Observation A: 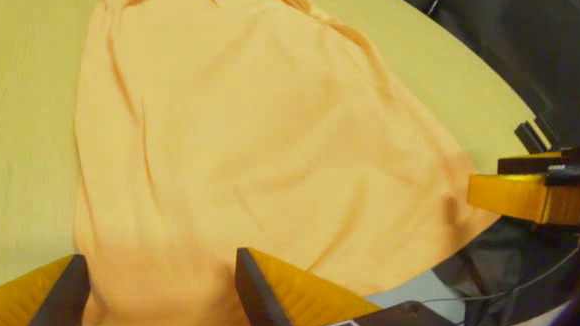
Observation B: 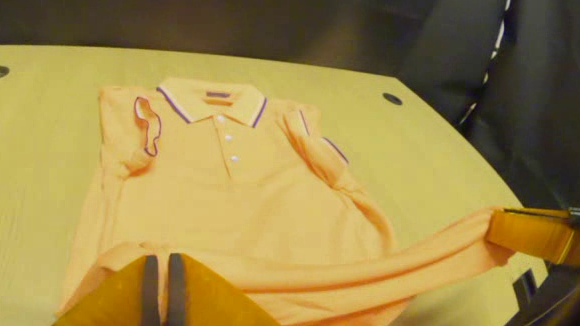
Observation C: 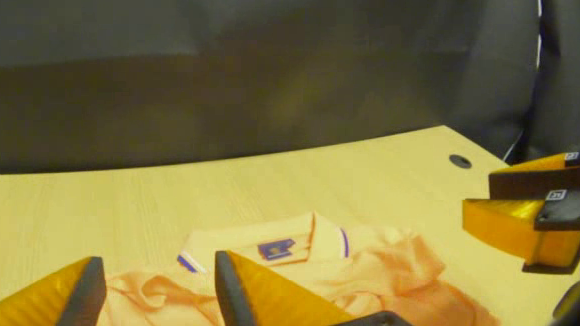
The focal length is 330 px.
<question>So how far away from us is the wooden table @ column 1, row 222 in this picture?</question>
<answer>25.0 cm</answer>
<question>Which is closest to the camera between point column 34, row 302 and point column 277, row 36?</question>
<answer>Point column 34, row 302</answer>
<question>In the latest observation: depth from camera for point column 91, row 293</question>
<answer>10.0 cm</answer>
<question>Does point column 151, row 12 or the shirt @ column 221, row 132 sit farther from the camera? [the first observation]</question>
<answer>Point column 151, row 12</answer>
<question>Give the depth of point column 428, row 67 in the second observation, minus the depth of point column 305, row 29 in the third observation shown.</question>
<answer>51.5 cm</answer>
